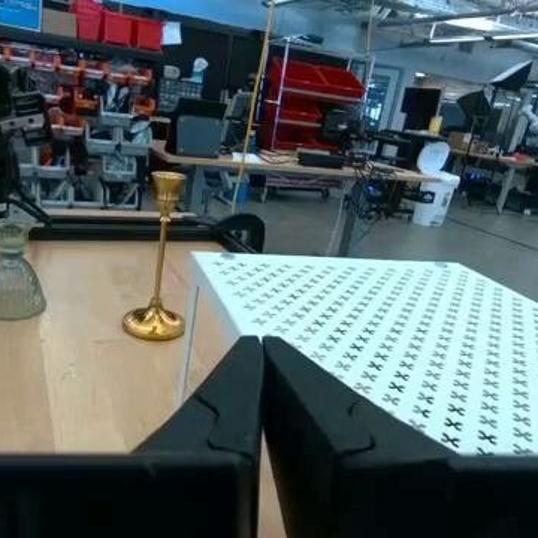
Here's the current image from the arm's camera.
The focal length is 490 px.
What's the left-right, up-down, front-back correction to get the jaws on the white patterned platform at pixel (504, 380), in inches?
right by 4.8 / down by 2.6 / forward by 3.5
